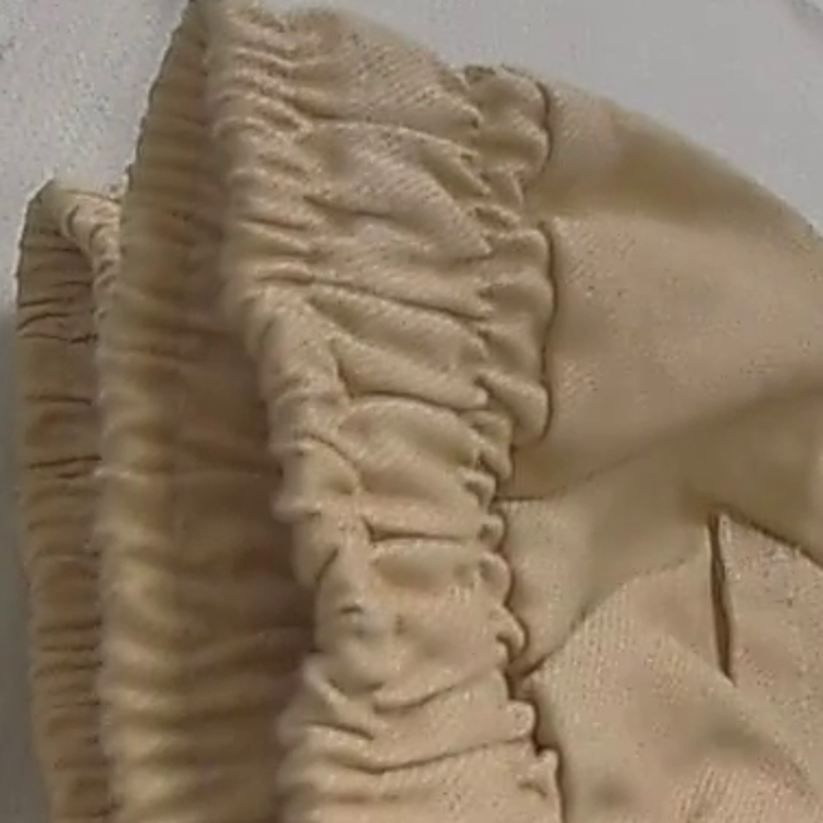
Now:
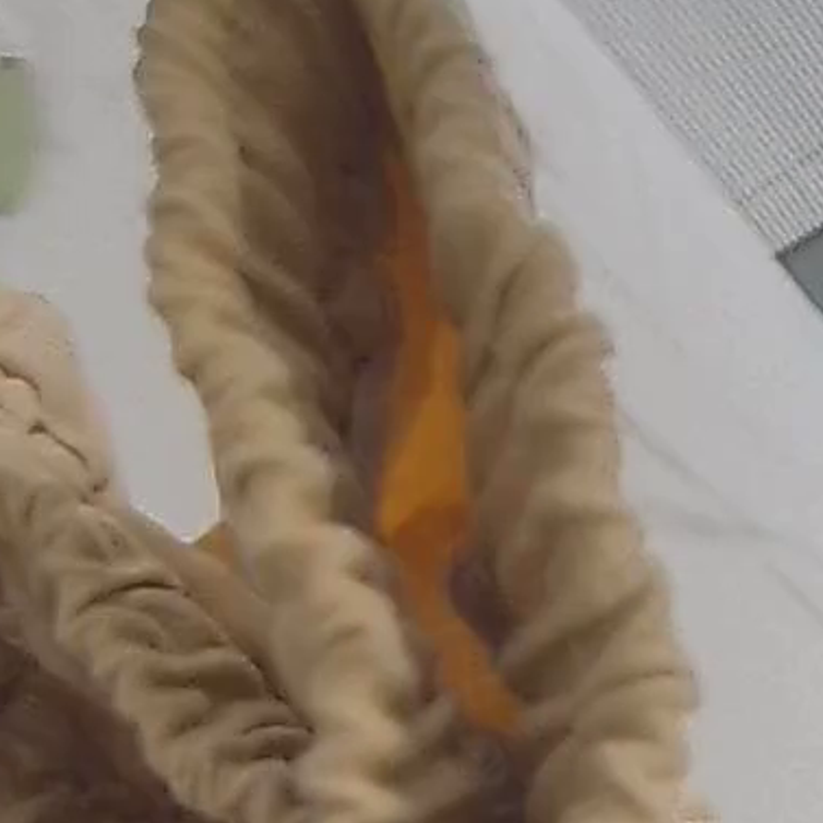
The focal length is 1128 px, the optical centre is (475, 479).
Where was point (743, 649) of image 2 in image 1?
out of view
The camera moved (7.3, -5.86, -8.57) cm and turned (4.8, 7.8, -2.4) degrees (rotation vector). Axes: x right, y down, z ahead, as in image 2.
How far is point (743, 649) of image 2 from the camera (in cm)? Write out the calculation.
Match in image 1: out of view, so can't triangulate
Estimated depth ≈ 59.7 cm
